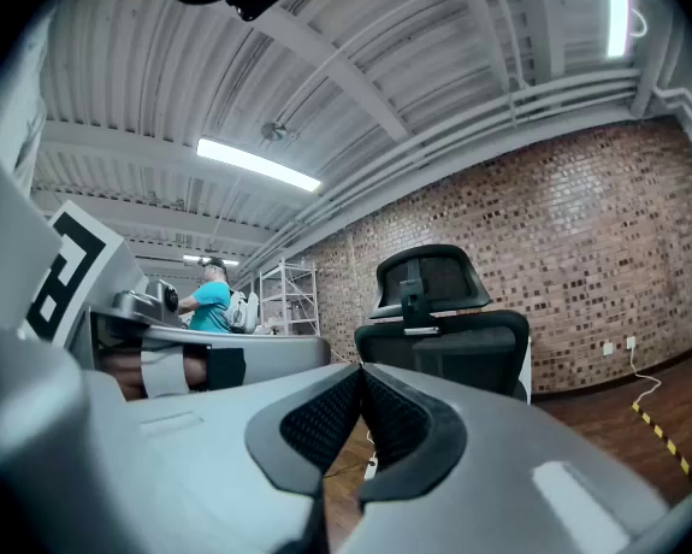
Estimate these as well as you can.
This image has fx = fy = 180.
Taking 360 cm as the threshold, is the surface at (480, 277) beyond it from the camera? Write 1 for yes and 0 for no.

0

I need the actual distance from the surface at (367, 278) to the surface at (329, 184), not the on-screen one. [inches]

Estimated: 61.8 in.

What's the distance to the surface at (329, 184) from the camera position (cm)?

It's about 262.7 cm away.

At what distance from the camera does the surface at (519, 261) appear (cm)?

I'd say 118.5 cm.

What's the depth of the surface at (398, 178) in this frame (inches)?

Depth: 83.0 in.

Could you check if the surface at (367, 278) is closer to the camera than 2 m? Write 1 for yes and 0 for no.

0

